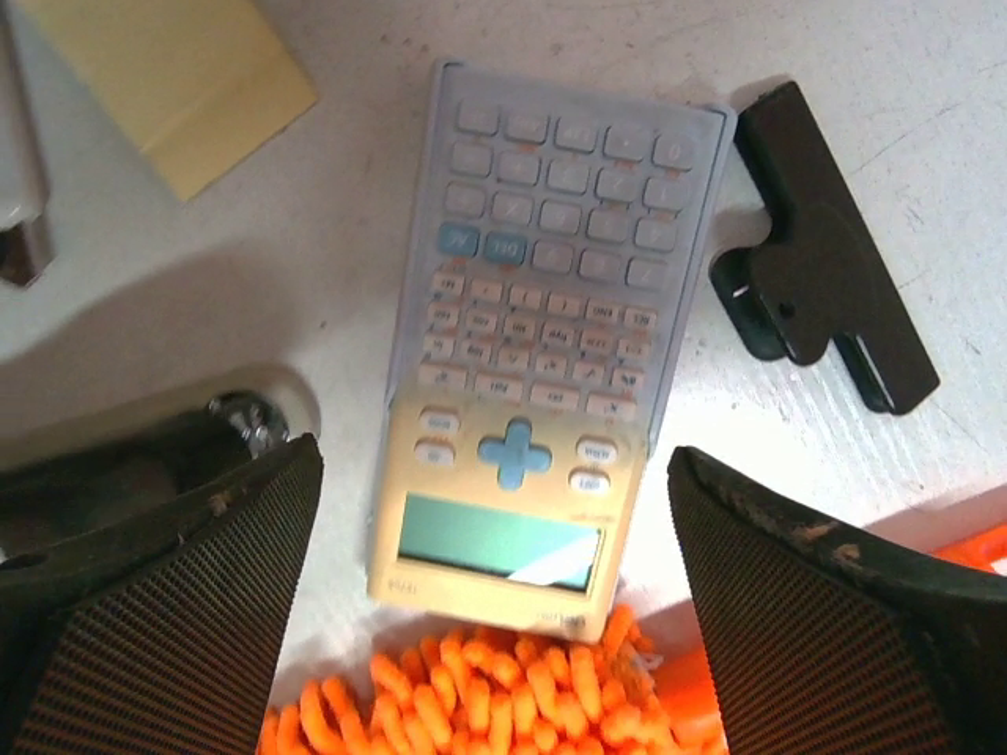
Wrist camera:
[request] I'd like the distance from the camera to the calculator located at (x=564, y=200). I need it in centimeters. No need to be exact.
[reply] That's 17 centimeters.
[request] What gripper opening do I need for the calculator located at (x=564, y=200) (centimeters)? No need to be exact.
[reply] 8 centimeters
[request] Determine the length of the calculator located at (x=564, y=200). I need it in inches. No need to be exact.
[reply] I'd put the calculator located at (x=564, y=200) at 6 inches.
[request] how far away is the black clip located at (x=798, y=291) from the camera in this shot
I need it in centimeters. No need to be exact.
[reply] 17 centimeters from the camera.
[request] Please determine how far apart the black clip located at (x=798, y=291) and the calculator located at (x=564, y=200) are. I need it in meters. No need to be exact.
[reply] I get 0.07 meters.
